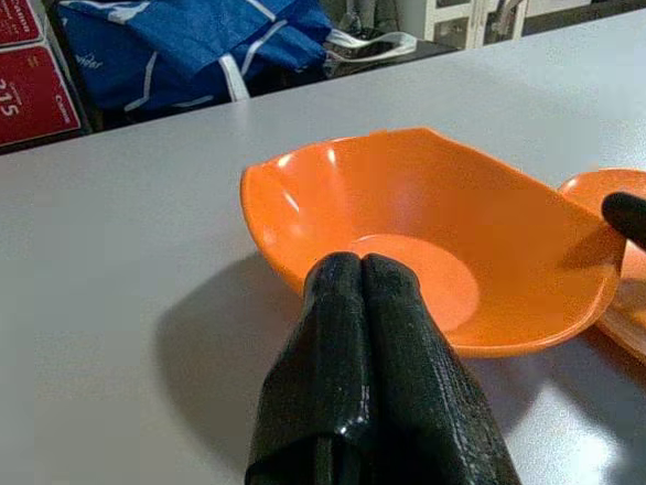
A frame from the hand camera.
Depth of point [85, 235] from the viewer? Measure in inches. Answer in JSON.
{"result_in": 14.1}

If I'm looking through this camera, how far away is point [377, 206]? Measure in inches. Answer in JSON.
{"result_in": 12.4}

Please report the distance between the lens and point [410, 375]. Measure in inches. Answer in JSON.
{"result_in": 2.4}

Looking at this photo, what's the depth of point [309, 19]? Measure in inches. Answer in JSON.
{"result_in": 27.5}

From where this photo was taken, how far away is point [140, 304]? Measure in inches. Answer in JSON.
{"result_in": 11.1}

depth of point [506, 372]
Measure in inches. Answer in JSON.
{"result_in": 8.8}

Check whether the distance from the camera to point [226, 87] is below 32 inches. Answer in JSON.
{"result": true}

